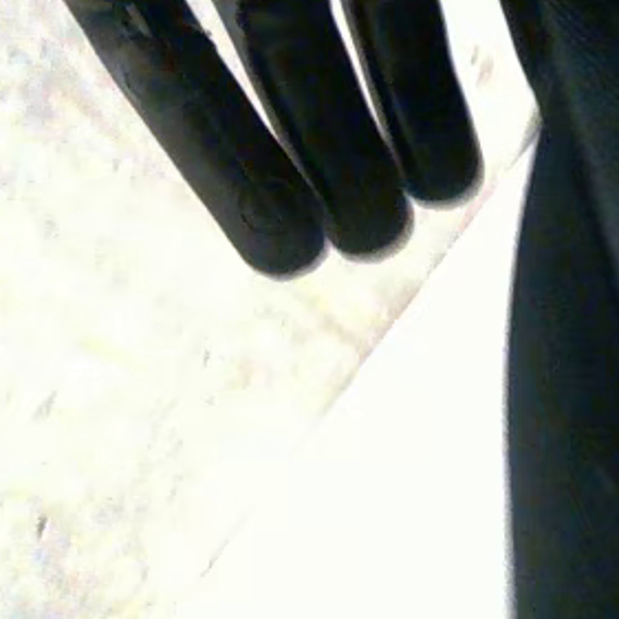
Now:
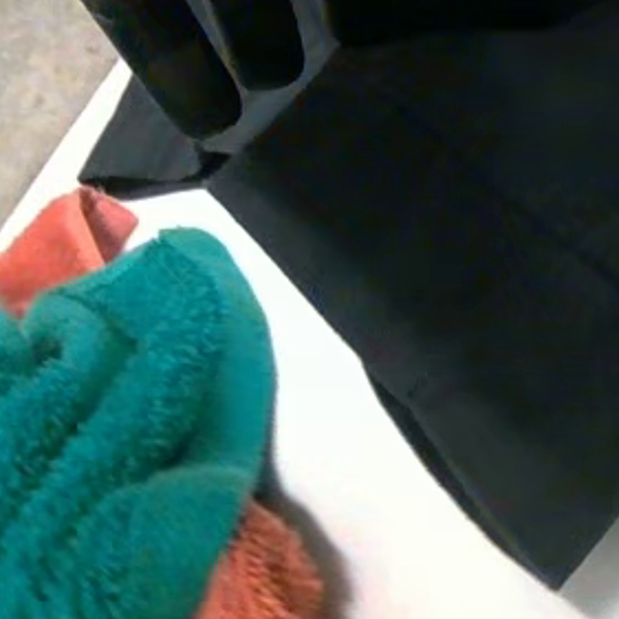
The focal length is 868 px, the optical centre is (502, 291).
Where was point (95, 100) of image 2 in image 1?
[281, 484]
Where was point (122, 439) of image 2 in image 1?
out of view
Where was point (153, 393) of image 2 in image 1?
out of view
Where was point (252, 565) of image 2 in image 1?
out of view
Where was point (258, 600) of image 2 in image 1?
out of view
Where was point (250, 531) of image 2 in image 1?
out of view
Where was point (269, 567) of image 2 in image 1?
out of view
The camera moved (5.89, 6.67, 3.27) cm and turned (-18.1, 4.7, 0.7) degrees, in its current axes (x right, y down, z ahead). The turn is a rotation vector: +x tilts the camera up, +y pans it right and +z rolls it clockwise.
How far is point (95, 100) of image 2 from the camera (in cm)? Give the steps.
Same point in image 1: (281, 484)
Lens distortion: small
Without the rotation = (281, 484) rotated by (18.1, -4.7, -0.7) degrees = (209, 211)
Shift in x = 209 − 95 = 114 px
Pixels from centre = 209 − 502 = -293 px
Depth = (focal length × move right − pixels from centre × move ahead) / shift = (868 × 5.89 − (-293) × 3.27) / 114 = (5112.52 − (-958.11)) / 114 = 6070.63 / 114 = 53.3 cm
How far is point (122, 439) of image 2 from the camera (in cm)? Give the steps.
Same point in image 1: out of view, so can't triangulate
Depth by eye ≈ 18.2 cm
